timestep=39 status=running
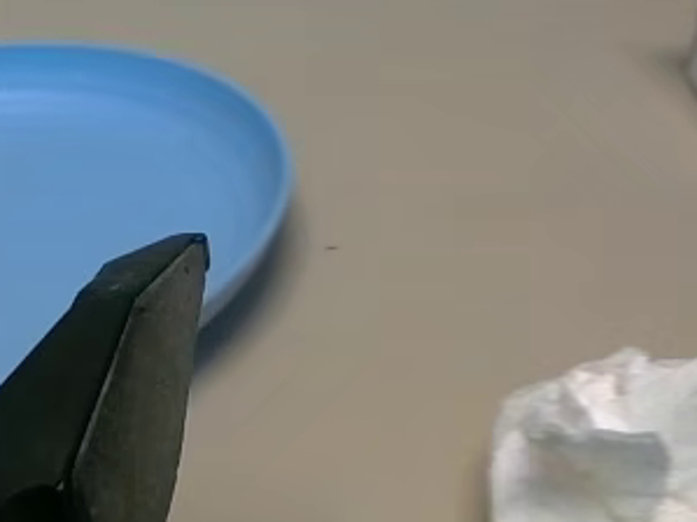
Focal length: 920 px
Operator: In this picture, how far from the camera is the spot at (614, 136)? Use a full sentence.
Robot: The photo places the spot at (614, 136) at a depth of 32.2 centimetres.
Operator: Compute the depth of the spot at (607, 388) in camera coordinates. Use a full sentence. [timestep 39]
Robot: The z-distance from the camera to the spot at (607, 388) is 18.1 centimetres.
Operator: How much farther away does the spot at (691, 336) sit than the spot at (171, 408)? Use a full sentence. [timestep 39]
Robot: Compared with the spot at (171, 408), the spot at (691, 336) is farther from the lens by 12.5 centimetres.
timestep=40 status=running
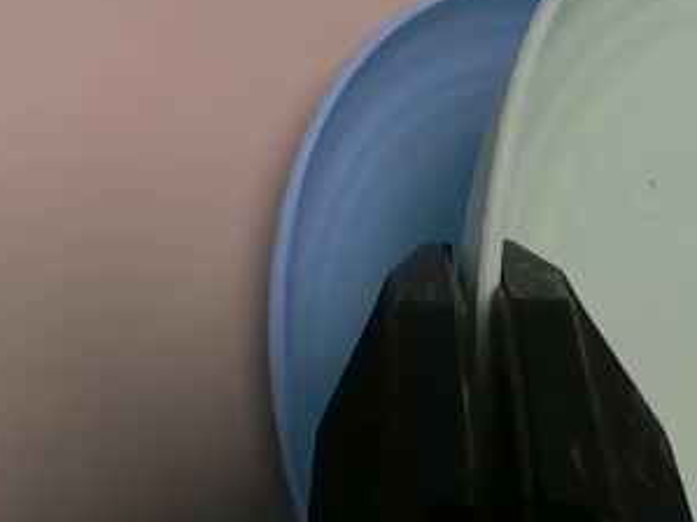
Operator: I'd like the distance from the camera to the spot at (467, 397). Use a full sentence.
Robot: From the viewpoint of this photo, the spot at (467, 397) is 9.0 centimetres away.
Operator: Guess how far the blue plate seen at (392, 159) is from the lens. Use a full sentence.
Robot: The camera is separated from the blue plate seen at (392, 159) by 21.2 centimetres.
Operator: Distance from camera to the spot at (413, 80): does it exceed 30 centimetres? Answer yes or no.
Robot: no
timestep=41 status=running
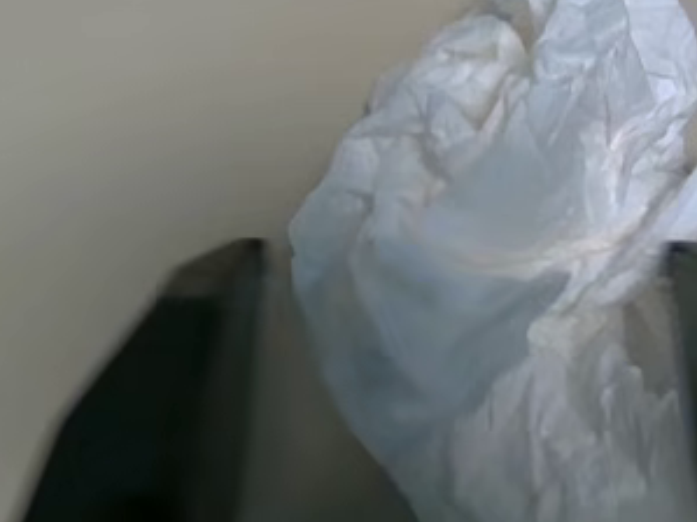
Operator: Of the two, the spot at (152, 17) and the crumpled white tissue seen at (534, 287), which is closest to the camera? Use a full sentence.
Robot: Comparing the spot at (152, 17) with the crumpled white tissue seen at (534, 287), the nearer to the camera is the crumpled white tissue seen at (534, 287).
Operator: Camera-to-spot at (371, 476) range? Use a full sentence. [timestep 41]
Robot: The distance from the camera to the spot at (371, 476) is 12.8 centimetres.
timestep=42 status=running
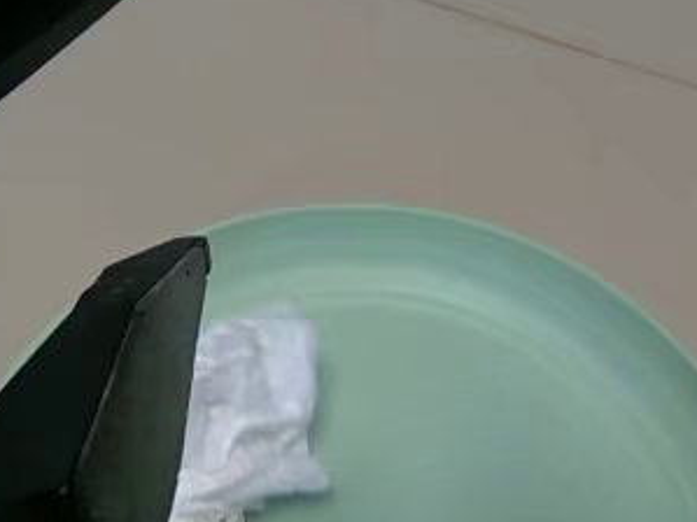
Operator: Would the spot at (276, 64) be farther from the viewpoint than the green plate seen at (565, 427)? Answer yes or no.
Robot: yes
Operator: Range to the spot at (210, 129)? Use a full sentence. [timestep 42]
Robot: From the lens, the spot at (210, 129) is about 34.1 centimetres away.
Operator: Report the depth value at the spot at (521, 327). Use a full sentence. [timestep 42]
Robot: Measured from the camera, the spot at (521, 327) is 26.8 centimetres away.
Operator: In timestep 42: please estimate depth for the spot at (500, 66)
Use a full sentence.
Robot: The spot at (500, 66) has a depth from the camera of 38.2 centimetres.
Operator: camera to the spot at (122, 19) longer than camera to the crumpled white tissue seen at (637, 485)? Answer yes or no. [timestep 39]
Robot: yes
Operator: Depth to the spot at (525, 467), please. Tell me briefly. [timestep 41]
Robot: The scene depth at the spot at (525, 467) is 10.6 centimetres.
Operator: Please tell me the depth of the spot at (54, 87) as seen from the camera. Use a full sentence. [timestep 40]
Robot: In camera coordinates, the spot at (54, 87) has a depth of 18.9 centimetres.
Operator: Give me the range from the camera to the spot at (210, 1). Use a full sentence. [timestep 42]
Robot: From the lens, the spot at (210, 1) is about 40.0 centimetres away.
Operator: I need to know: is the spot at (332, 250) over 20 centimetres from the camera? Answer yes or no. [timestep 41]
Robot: no
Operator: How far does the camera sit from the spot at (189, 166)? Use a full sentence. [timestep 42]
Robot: Looking through the camera, the spot at (189, 166) is about 32.7 centimetres away.
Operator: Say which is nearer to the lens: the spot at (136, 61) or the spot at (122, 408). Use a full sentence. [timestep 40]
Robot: Of the spot at (136, 61) and the spot at (122, 408), the shallower in depth is the spot at (122, 408).
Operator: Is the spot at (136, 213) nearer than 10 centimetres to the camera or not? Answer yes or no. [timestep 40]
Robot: no
